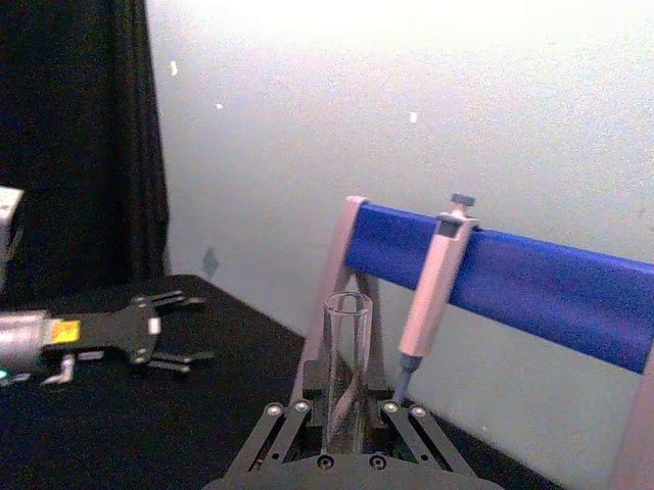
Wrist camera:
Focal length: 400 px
The camera's distance to the spot at (x=282, y=424) comes out to 13.0 cm.
Straight-line distance, the spot at (x=282, y=424) to the spot at (x=290, y=105): 57.4 cm.
In camera coordinates, the spot at (x=290, y=105) has a depth of 63.1 cm.
The spot at (x=588, y=92) and the spot at (x=124, y=412) differ in depth, and the closer of them is the spot at (x=588, y=92).
In camera coordinates, the spot at (x=272, y=160) has a depth of 68.8 cm.
The image puts the spot at (x=337, y=331) at a depth of 13.8 cm.
From the lens, the spot at (x=79, y=247) is about 95.0 cm away.
distance from the spot at (x=272, y=160) to the spot at (x=79, y=247) is roughly 57.9 cm
